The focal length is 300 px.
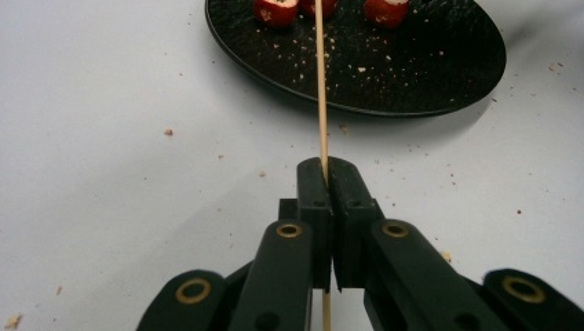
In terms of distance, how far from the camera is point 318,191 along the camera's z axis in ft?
0.279

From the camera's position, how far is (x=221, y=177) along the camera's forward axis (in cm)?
15.0

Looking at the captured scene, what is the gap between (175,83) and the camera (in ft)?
0.601

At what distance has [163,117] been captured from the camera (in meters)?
0.167

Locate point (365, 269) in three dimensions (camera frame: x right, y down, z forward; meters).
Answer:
(0.018, 0.026, 0.075)

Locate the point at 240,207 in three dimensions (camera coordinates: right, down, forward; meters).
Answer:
(-0.025, 0.020, 0.141)

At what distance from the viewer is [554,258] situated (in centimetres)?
14.2

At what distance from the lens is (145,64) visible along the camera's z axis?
7.49 inches

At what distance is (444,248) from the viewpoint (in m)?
0.140

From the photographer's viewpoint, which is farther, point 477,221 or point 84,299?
point 477,221

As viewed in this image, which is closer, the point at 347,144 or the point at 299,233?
the point at 299,233

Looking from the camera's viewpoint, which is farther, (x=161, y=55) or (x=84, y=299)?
(x=161, y=55)

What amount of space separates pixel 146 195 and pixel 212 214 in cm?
3.3

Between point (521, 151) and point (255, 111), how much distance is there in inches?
6.43

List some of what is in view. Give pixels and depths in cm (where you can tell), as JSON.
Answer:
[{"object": "plate", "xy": [427, 68], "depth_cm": 20.1}, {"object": "skewer", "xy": [320, 83]}]

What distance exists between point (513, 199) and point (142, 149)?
0.650 feet

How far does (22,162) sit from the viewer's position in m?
0.143

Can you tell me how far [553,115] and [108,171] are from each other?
0.909ft
